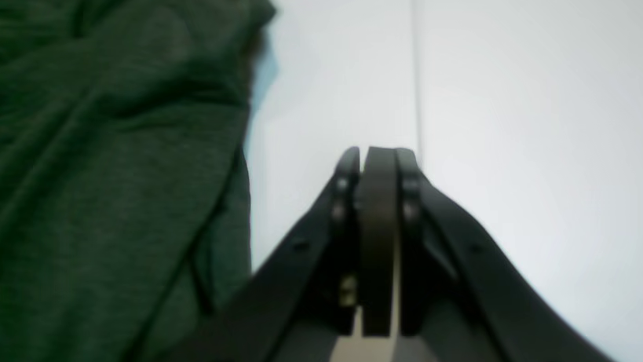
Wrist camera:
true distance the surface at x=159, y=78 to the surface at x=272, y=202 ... 7.2 centimetres
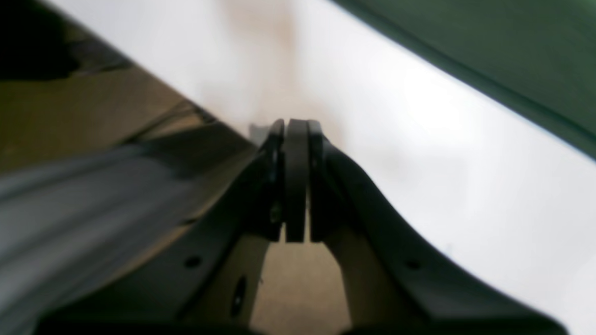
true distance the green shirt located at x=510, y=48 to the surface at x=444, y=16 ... 3.0 centimetres
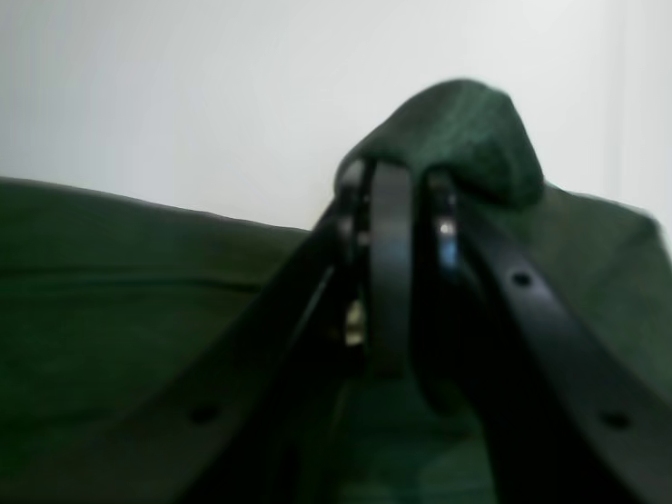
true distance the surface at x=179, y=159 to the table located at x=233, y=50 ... 8.9 centimetres
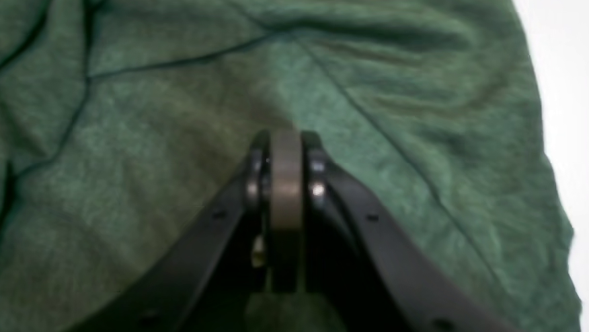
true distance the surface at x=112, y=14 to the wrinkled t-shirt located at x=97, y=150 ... 4.8 centimetres
